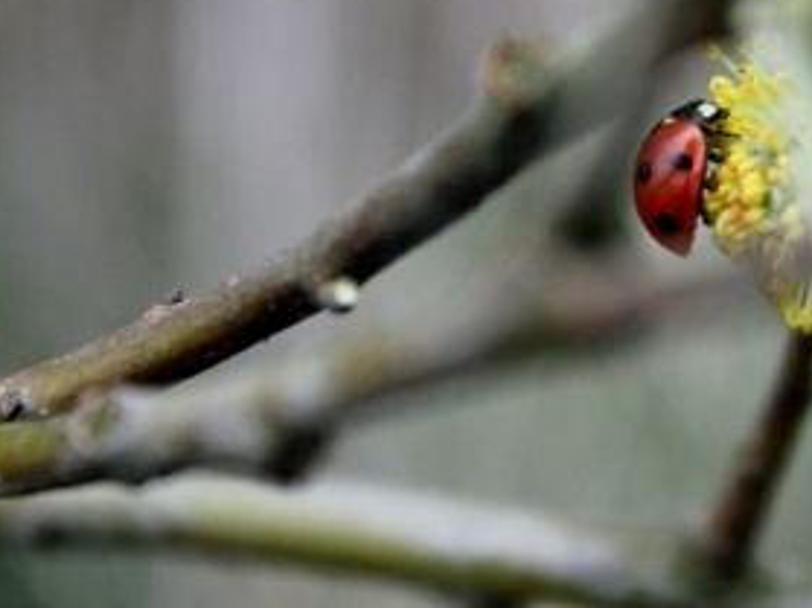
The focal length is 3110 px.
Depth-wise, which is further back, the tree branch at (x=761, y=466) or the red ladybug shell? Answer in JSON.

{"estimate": "tree branch"}

